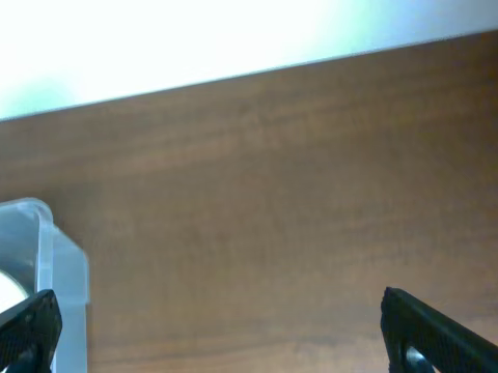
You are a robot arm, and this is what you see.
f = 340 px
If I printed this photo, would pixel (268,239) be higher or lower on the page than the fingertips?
higher
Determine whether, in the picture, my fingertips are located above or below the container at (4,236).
below
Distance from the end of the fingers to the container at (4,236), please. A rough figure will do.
37 cm
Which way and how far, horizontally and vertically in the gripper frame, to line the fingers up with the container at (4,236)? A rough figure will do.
left: 24 cm, down: 14 cm
